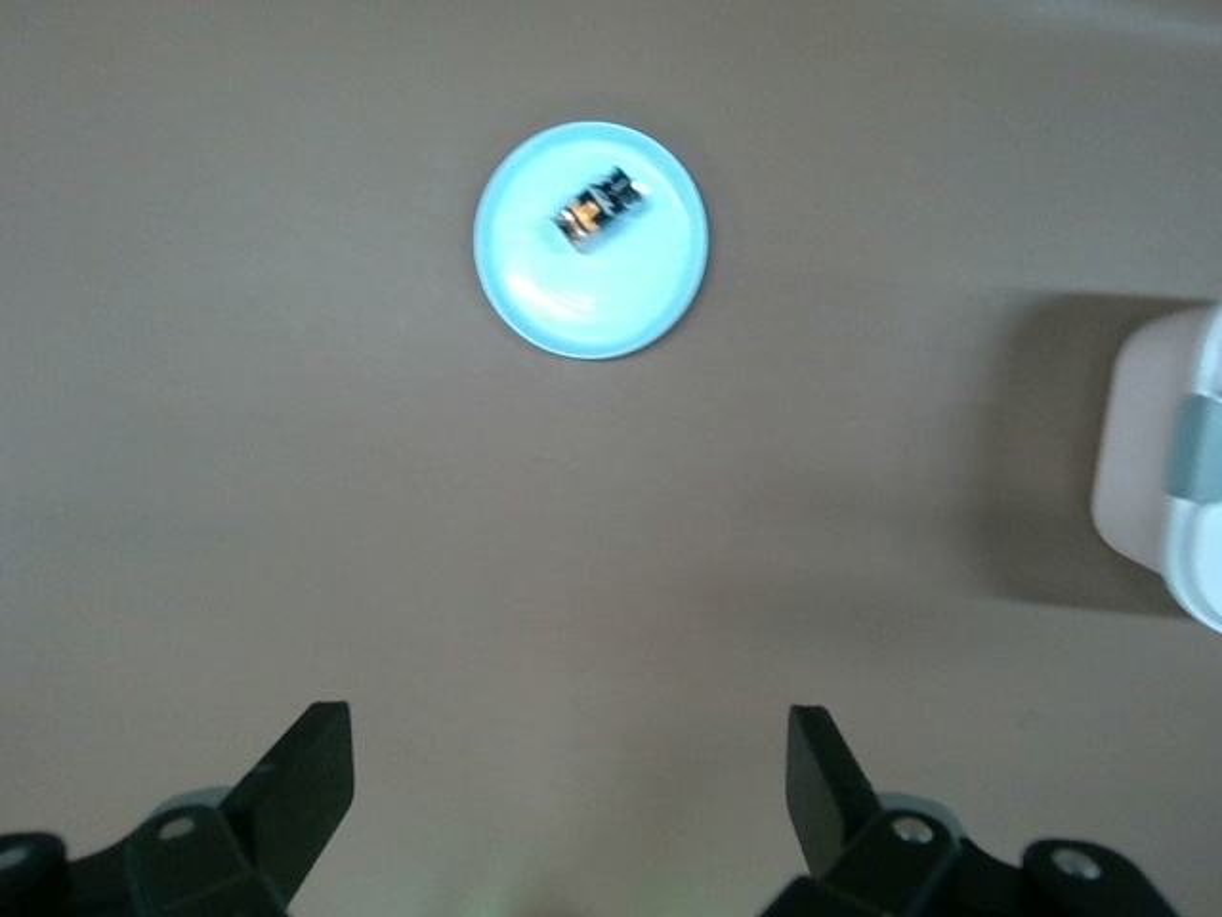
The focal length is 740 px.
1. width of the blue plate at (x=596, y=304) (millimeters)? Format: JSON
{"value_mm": 189}
